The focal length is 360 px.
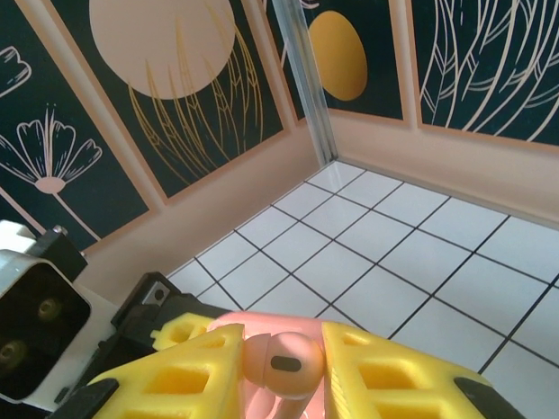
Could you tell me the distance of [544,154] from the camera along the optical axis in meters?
0.498

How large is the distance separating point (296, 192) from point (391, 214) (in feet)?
0.754

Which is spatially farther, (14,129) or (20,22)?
(14,129)

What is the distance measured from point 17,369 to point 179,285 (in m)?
0.560

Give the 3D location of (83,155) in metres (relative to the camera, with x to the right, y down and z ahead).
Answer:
(-0.343, -0.095, 0.615)

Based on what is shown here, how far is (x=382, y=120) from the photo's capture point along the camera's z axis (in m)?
0.717

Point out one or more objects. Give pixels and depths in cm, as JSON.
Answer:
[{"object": "pale pink earbud", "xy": [283, 359], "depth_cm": 8.7}]

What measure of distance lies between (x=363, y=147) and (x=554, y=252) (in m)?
0.426

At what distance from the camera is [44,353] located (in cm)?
13.5

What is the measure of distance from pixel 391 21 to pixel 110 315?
1.967 feet

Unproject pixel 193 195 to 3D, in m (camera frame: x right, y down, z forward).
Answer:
(-0.182, -0.030, 0.754)

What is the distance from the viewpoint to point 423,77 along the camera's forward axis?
58.7 centimetres

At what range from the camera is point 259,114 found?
0.785 metres

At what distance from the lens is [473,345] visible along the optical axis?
41.6 centimetres

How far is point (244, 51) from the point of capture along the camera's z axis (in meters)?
0.719

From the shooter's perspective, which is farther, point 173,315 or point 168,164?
point 168,164

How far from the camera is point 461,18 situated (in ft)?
1.598

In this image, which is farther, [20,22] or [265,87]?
[265,87]
